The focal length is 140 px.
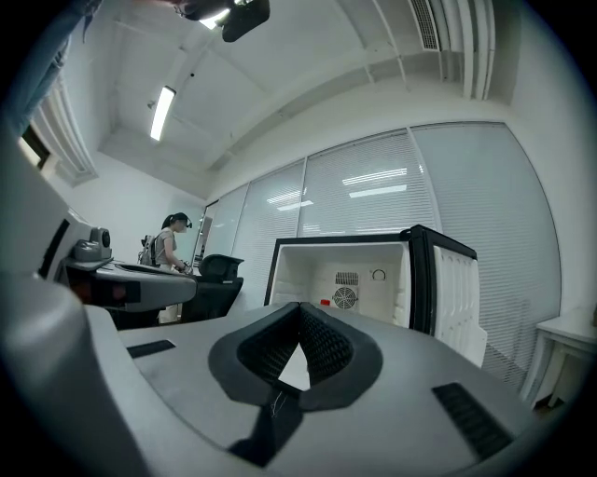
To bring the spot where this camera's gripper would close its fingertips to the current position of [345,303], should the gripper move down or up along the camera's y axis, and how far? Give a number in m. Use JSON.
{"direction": "down", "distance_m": 0.213}

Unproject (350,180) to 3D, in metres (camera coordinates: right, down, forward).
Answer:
(0.432, -0.452, 1.137)

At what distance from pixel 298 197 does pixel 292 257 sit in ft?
3.347

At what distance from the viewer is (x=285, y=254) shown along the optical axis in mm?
476

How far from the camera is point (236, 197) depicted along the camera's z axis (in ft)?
7.347

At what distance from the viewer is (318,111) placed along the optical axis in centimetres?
168.8

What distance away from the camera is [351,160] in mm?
1181

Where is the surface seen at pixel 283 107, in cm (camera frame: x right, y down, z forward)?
(-28.2, -207.1, 186.8)

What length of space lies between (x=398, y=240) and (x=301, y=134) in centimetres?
197.8

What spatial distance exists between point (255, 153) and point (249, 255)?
1889 mm

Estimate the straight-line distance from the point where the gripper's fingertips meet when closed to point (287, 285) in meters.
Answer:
0.391

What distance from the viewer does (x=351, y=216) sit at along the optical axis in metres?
1.047

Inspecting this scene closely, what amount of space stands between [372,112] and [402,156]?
743mm

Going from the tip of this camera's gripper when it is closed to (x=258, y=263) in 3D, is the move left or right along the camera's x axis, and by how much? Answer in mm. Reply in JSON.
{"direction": "left", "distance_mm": 442}

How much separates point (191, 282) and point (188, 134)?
358.1cm

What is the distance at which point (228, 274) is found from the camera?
864 millimetres

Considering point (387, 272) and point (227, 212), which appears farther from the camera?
point (227, 212)

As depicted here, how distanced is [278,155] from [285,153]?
0.499ft

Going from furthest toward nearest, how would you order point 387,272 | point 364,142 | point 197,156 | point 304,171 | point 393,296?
1. point 197,156
2. point 304,171
3. point 364,142
4. point 387,272
5. point 393,296

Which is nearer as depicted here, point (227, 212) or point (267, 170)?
point (267, 170)

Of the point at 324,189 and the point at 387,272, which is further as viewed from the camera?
the point at 324,189

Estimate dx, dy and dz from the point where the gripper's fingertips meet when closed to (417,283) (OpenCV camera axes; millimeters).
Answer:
(245, 51, 121)

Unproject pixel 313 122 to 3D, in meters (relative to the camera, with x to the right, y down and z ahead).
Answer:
(0.191, -1.529, 1.658)

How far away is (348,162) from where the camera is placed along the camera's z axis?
1.195 meters

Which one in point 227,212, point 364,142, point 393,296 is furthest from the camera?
point 227,212

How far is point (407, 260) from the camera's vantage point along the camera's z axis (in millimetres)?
272

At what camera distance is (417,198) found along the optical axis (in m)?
0.790
